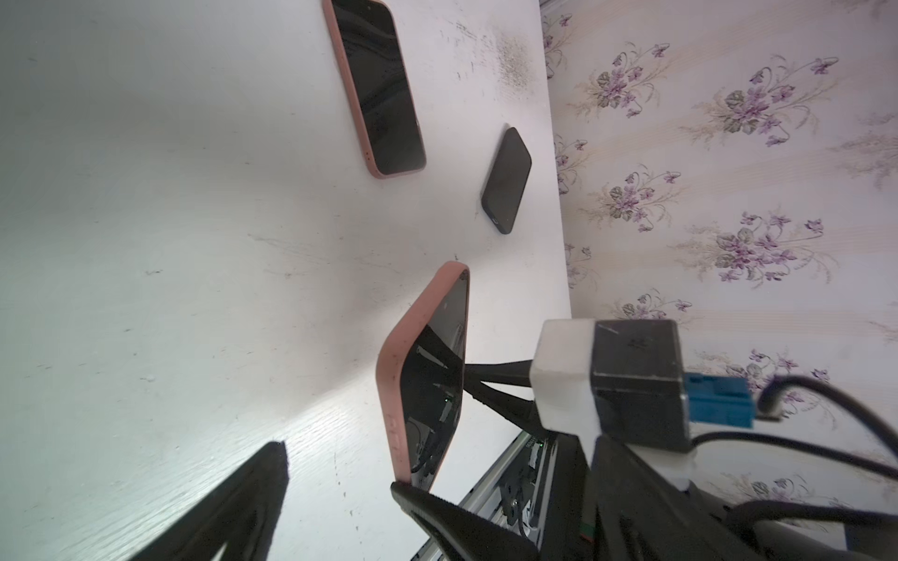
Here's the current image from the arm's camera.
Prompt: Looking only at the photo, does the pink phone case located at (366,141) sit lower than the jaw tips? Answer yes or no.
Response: No.

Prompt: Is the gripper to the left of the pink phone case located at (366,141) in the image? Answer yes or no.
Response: no

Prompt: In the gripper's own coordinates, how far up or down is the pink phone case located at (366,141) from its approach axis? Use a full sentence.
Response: The TCP, moving up or down in gripper coordinates to center on the pink phone case located at (366,141), needs to go 6.1 cm up.

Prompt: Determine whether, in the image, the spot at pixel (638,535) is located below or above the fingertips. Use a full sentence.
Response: The spot at pixel (638,535) appears below the fingertips in the image.

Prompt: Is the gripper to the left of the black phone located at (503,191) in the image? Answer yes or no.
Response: yes

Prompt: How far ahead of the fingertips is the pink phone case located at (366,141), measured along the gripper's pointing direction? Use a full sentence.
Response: The gripper's remaining advance to be level with the pink phone case located at (366,141) is 25.0 cm.

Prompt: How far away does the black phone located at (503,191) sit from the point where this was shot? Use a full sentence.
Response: The depth of the black phone located at (503,191) is 46.6 cm.

